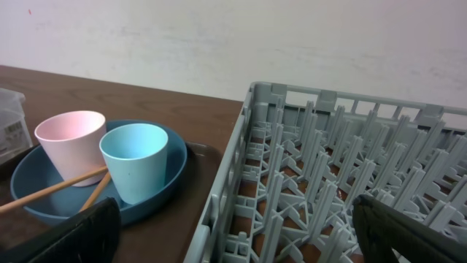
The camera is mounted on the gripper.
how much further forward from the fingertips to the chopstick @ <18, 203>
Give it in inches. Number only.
4.1
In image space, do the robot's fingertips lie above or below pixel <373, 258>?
above
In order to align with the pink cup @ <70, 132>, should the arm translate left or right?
left
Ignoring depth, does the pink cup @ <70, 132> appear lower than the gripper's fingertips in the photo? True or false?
false
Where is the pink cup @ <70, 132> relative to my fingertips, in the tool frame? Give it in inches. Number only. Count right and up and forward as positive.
(-8.5, -2.5, 8.3)
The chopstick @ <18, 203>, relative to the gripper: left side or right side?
left
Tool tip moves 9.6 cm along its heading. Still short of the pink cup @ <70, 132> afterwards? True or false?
true
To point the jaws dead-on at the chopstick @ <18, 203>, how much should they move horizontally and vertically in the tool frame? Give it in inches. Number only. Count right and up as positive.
(-8.1, -3.4)
